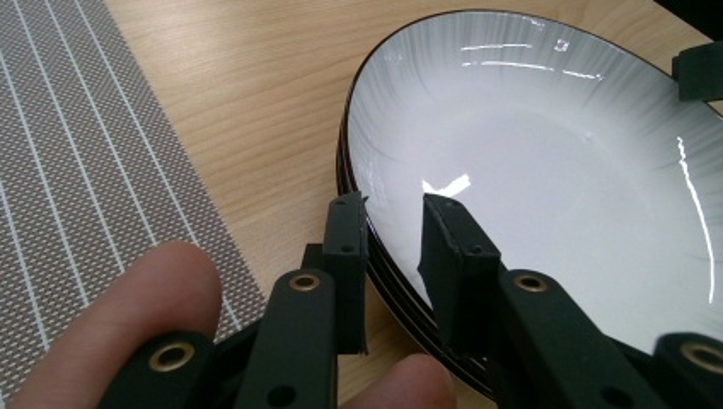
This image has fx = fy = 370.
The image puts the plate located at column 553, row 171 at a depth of 177 mm.
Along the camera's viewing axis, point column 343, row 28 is 235 mm out.
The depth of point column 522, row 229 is 160 mm.
